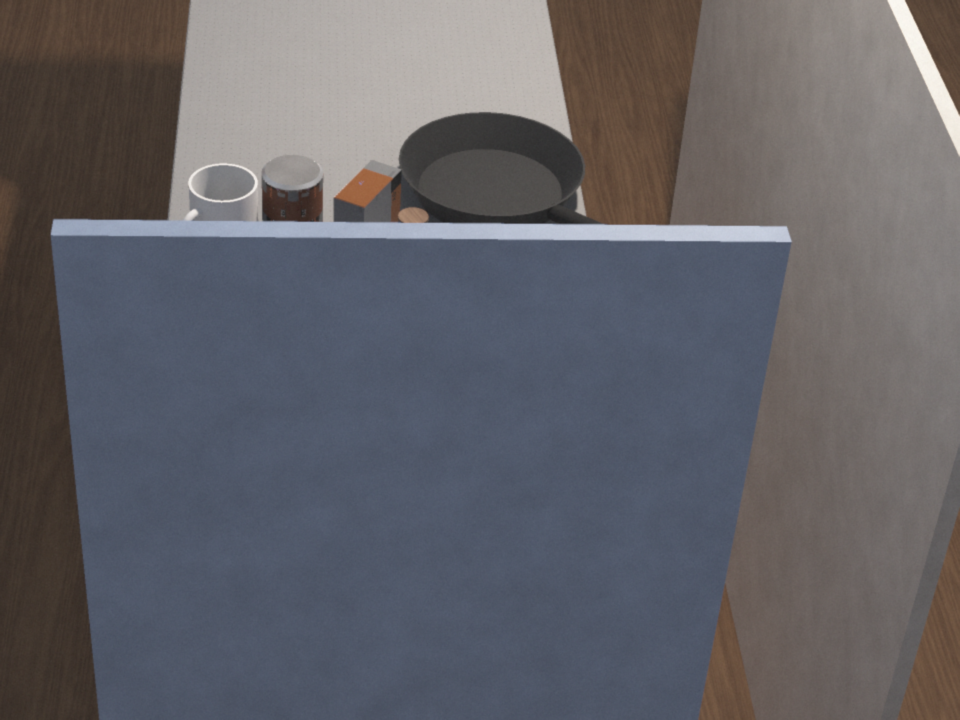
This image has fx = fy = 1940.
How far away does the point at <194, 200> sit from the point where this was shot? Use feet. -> 8
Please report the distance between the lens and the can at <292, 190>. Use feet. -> 8
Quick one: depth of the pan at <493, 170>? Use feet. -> 8
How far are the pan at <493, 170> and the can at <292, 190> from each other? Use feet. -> 1
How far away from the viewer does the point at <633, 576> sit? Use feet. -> 6
